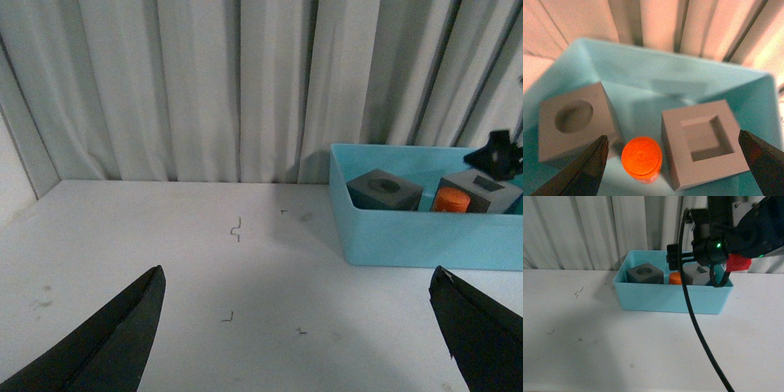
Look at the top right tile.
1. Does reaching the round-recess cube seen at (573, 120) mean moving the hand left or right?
left
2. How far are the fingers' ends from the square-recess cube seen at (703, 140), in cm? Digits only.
11.2
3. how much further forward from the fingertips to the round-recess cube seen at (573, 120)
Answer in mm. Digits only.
100
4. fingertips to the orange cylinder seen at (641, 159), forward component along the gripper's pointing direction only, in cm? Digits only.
4.6
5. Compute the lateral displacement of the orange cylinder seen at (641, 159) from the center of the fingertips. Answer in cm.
2.1 left
